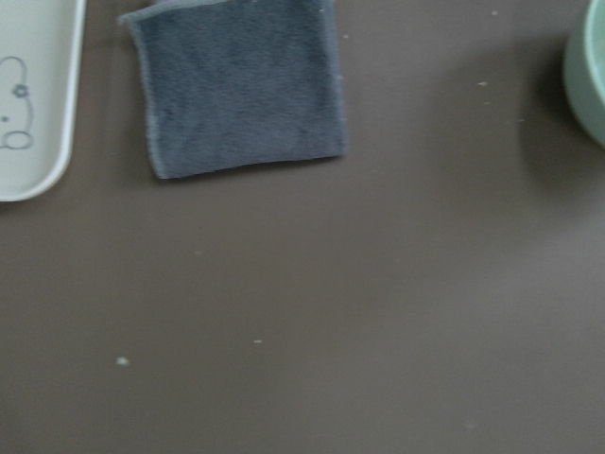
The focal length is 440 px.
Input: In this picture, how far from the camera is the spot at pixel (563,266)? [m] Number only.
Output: 0.28
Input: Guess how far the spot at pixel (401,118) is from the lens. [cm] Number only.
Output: 29
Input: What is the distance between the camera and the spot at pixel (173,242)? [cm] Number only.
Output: 28
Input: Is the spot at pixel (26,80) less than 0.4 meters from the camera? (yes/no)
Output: Yes
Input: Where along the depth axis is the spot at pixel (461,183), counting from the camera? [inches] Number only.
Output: 11
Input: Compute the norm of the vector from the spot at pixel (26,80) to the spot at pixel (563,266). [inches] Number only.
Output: 15
